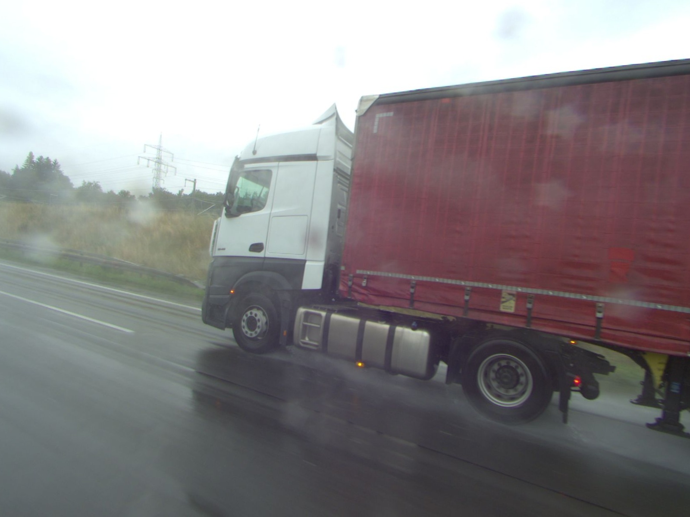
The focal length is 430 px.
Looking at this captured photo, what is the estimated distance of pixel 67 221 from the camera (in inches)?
1332

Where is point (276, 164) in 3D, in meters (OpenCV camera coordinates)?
(-1.11, -1.46, 6.84)

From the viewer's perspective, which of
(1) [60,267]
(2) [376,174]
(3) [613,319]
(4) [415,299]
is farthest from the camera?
(1) [60,267]

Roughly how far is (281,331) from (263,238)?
150cm

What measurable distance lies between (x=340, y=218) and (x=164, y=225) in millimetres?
25878

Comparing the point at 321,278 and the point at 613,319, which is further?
the point at 321,278

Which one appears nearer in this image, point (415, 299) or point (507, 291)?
point (507, 291)

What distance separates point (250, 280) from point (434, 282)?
2984mm

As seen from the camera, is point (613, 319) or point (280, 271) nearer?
point (613, 319)

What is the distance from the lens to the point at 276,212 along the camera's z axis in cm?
681

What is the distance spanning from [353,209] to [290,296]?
7.12ft

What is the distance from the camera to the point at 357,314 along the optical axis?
19.2ft

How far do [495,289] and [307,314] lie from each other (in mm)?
2605

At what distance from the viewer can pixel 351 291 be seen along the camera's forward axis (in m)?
6.07

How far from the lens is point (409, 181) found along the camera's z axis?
578cm

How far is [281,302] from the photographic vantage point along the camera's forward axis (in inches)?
269

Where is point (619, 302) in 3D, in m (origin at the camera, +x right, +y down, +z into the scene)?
(2.85, 0.44, 4.59)

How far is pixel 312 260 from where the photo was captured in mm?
6445

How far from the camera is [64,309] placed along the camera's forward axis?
8.33m

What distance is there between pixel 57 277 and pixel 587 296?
16.9 metres

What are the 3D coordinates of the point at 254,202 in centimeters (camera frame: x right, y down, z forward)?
(-145, -86, 677)

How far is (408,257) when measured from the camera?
223 inches

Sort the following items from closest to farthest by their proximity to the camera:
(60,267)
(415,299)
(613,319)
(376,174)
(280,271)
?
(613,319) < (415,299) < (376,174) < (280,271) < (60,267)
